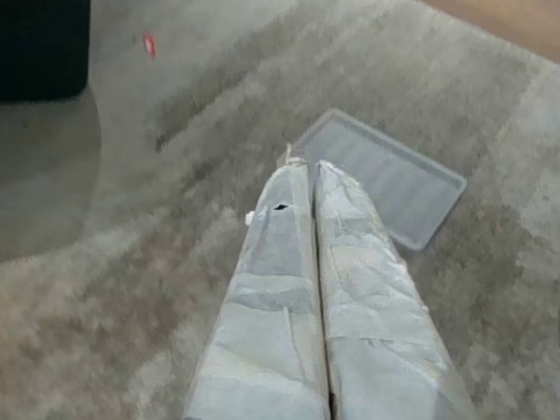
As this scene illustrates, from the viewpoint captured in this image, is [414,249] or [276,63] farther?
[276,63]

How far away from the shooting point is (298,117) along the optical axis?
1.089 m

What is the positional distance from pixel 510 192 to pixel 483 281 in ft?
0.650

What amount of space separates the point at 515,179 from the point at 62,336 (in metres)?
0.772

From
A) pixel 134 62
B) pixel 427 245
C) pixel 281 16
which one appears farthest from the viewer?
pixel 281 16

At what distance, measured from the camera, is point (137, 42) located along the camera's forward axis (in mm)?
1180

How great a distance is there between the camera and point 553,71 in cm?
126.4

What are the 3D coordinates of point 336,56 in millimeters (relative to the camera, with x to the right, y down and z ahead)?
(110, -307, 1217)

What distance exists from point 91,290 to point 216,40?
0.605 metres

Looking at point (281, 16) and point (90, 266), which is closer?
point (90, 266)

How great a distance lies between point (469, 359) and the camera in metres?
0.826

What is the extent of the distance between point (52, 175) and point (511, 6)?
1.094 meters

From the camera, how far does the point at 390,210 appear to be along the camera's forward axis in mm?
967

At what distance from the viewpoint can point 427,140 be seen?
1.090 m

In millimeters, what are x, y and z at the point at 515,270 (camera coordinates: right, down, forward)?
(355, 92, 930)

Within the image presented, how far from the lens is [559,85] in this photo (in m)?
1.239

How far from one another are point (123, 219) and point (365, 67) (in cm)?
58.4

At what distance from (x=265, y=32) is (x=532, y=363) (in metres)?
0.798

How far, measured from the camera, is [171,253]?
0.878 meters

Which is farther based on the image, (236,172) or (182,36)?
(182,36)

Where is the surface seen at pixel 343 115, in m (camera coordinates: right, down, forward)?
(0.112, -0.170, 1.097)

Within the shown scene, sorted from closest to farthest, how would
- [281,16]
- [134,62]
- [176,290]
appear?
[176,290] → [134,62] → [281,16]

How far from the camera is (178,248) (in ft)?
2.900
